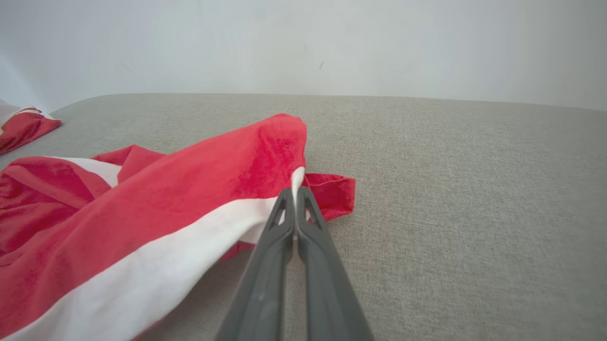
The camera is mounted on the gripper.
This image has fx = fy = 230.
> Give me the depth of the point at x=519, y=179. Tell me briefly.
The distance from the camera to the point at x=519, y=179 is 7.2 inches.
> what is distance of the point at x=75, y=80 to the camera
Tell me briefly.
The point at x=75, y=80 has a depth from the camera of 29.0 inches.
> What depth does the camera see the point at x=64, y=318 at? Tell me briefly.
The point at x=64, y=318 appears at a camera distance of 4.0 inches.
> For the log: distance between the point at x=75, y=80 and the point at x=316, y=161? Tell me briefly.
The Euclidean distance from the point at x=75, y=80 to the point at x=316, y=161 measures 38.0 inches.
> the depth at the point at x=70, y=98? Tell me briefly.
The range from the camera to the point at x=70, y=98 is 31.6 inches.
